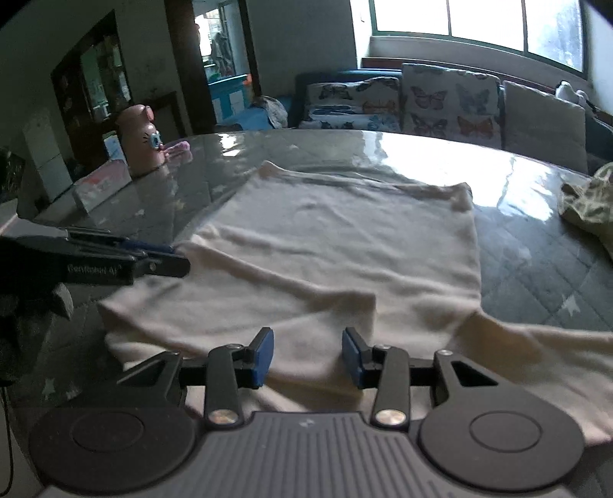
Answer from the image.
The distance from the camera to the point at (256,238) is 11.1in.
The camera's distance to the point at (200,46) comes out to 77.2in.
In this image, the depth of the point at (425,48) is roughly 66.7in.
The camera sees the point at (132,266) at a depth of 6.2in.
The point at (336,228) has a depth from the camera of 11.0in.
